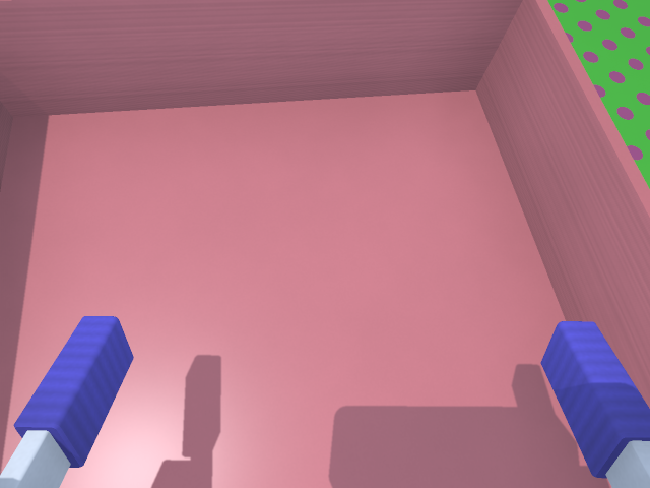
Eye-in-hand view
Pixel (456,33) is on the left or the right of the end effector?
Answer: right
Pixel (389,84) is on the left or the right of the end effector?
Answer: right
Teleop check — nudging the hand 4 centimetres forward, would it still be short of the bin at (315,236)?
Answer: yep
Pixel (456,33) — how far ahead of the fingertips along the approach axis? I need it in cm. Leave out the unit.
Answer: 12.9
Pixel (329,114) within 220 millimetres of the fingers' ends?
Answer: yep
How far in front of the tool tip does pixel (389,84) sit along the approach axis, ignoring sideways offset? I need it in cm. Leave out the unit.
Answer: 13.7
